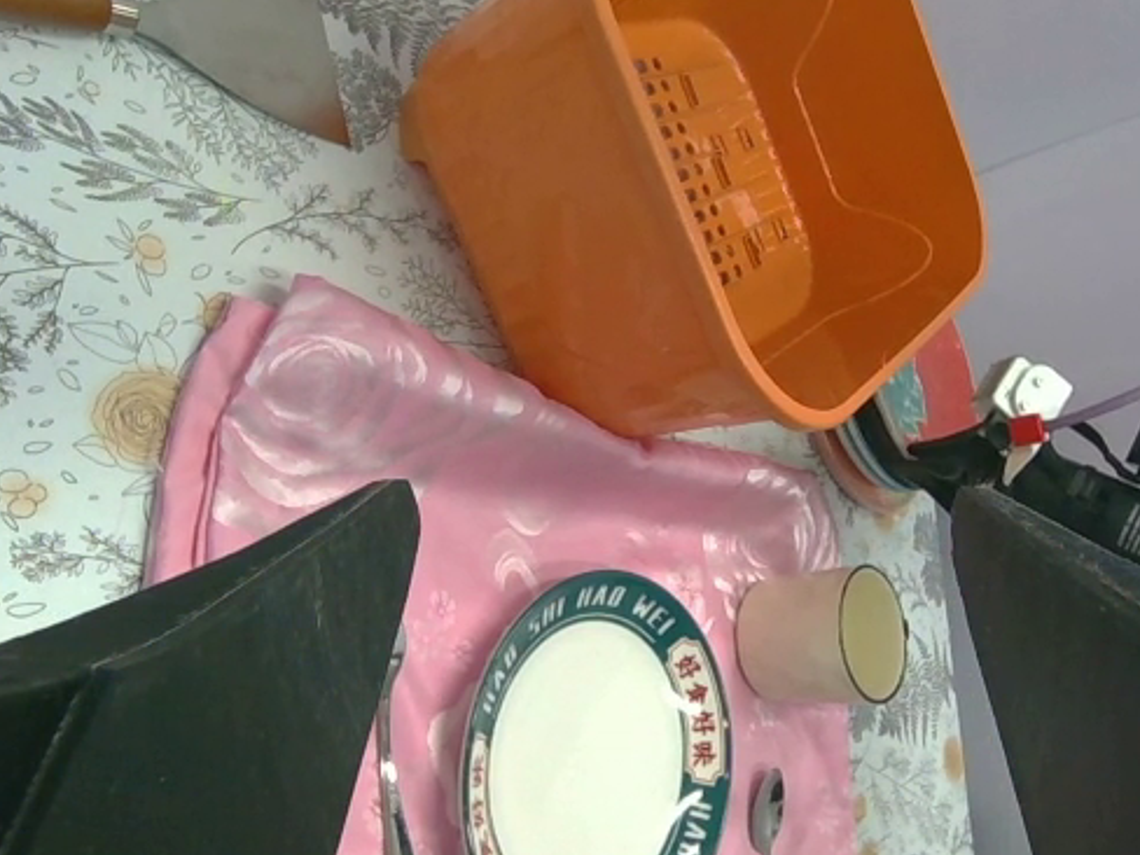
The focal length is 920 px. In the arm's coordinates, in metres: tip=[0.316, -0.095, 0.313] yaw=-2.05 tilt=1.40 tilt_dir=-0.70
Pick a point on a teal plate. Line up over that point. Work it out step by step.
Teal plate: pixel (596, 741)
Going straight down, the gripper lands at: (35, 649)
Gap right in the picture ~ 0.271 m
Gap up in the picture ~ -0.016 m
Picture right, in the arm's axes = (cos(yaw), sin(yaw)) = (cos(-2.05), sin(-2.05)) = (-0.461, -0.887)
Picture up, in the arm's axes = (-sin(yaw), cos(yaw)) = (0.887, -0.461)
Move = gap right * picture right + gap up * picture up = 0.271 * (-0.461, -0.887) + (-0.016) * (0.887, -0.461) = (-0.139, -0.233) m
New position = tip + move = (0.316, -0.095) + (-0.139, -0.233) = (0.177, -0.328) m
Distance to move = sqrt((-0.139)**2 + (-0.233)**2) = 0.271 m
Lined up before moving (within 0.02 m)? 0.271 >= 0.02, so no
